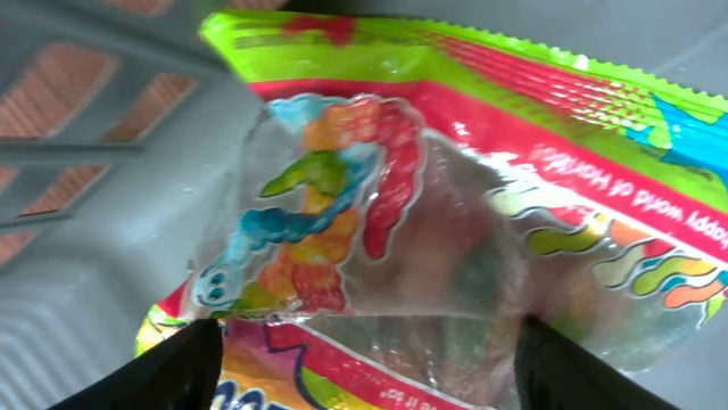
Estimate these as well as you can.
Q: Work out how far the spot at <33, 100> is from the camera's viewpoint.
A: 2.8 inches
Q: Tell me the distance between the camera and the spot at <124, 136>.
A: 4.0 inches
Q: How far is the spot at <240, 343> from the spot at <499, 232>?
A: 2.6 inches
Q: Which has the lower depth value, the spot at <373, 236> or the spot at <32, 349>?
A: the spot at <373, 236>
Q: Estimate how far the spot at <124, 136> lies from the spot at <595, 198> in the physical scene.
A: 4.7 inches
